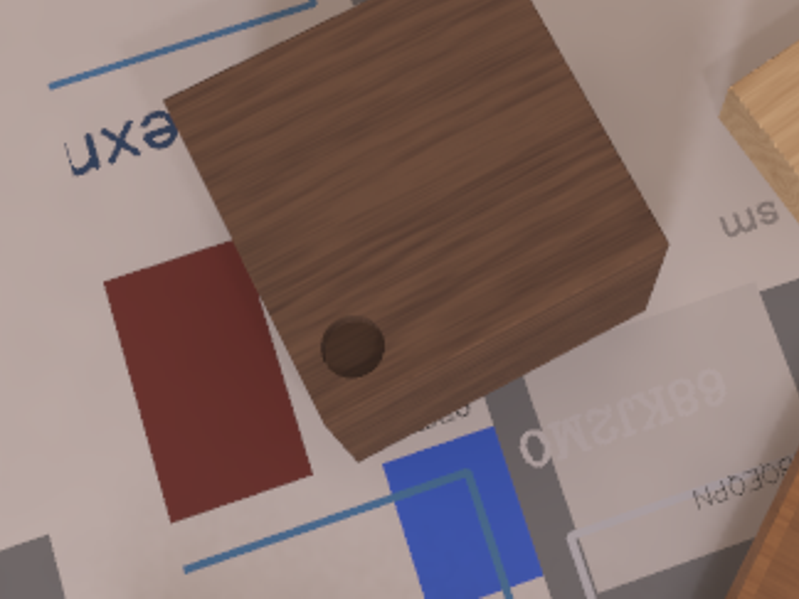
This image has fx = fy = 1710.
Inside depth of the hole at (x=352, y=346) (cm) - 0.8 cm
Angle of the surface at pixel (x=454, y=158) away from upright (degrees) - 90 degrees
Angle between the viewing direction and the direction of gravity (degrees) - 12 degrees
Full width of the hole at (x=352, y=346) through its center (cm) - 1.4 cm
